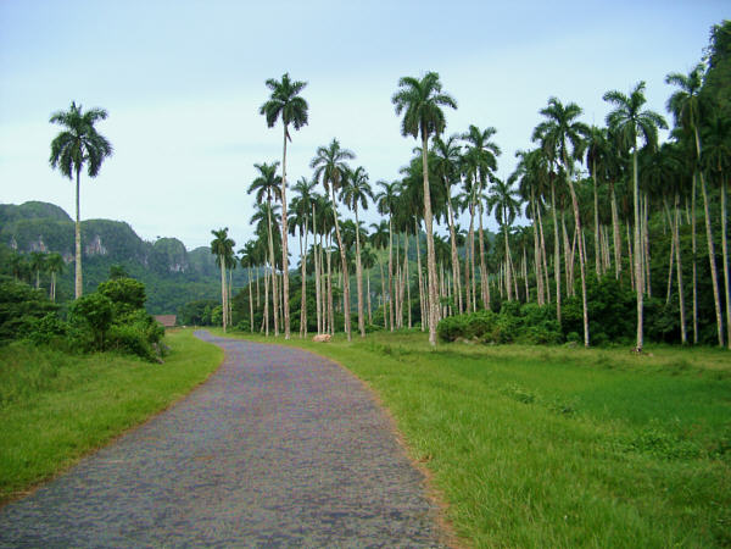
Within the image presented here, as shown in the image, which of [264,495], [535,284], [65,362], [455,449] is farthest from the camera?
[535,284]

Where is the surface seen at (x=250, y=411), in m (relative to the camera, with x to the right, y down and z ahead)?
(-2.26, 2.69, 9.75)

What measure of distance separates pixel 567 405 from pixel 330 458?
27.6 feet

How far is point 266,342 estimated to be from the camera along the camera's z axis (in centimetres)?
4050

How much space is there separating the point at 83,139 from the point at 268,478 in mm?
34614

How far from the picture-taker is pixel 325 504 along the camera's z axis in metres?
4.77

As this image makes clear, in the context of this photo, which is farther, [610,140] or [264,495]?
[610,140]

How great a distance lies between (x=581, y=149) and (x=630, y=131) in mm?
5148

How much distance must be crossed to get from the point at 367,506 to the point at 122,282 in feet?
97.7

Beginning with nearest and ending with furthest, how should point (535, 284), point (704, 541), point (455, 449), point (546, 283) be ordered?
1. point (704, 541)
2. point (455, 449)
3. point (546, 283)
4. point (535, 284)

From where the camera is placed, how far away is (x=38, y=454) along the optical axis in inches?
250

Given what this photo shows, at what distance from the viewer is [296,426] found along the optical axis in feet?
27.3

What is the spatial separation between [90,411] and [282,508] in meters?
6.00

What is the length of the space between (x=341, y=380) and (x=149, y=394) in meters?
5.33

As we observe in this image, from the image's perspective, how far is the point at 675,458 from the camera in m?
7.75

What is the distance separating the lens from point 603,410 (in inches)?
511

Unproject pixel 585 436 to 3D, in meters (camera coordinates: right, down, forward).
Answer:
(3.60, 2.65, 8.13)

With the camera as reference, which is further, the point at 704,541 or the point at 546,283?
the point at 546,283

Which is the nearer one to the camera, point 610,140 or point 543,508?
point 543,508

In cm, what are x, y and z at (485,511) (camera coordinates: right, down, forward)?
(105, 207, 434)

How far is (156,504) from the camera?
16.0 ft

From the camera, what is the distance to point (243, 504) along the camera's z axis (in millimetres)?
4801

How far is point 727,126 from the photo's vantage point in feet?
111
